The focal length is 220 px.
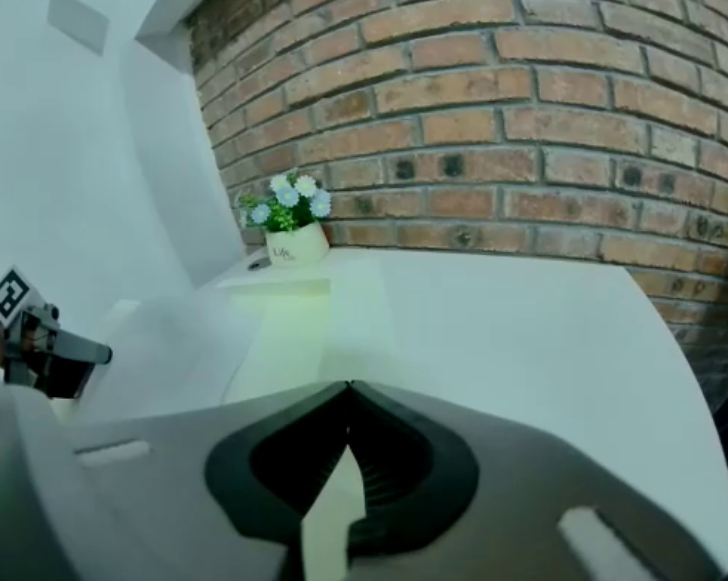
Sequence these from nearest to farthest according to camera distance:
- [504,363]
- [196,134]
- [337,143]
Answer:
[504,363] < [337,143] < [196,134]

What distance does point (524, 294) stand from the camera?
265mm

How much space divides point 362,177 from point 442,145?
0.147 meters

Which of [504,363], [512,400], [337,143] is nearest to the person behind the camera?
[512,400]

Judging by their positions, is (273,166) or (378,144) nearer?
(378,144)

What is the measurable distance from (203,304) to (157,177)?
0.353 metres

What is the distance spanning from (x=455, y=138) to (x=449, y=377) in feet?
1.046

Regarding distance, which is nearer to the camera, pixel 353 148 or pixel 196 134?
pixel 353 148

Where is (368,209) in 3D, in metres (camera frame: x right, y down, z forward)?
(0.009, -0.152, 0.404)

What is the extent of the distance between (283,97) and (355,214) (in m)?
0.276

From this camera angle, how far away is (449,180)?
31.7 cm

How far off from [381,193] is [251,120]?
342 mm

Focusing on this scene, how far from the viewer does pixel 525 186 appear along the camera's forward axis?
0.897 ft

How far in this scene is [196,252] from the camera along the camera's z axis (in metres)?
0.508

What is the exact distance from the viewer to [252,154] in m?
0.428

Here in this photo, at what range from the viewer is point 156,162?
0.360m

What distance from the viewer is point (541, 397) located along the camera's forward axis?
0.155m

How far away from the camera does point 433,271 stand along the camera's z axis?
0.346m

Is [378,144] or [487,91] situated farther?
[378,144]

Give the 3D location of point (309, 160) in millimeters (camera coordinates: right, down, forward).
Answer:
(-106, -255, 390)

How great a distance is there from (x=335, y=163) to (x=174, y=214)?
1.419 feet

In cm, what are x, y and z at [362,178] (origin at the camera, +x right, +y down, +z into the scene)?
(-0.1, -20.0, 37.2)

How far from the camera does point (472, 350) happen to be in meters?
0.214
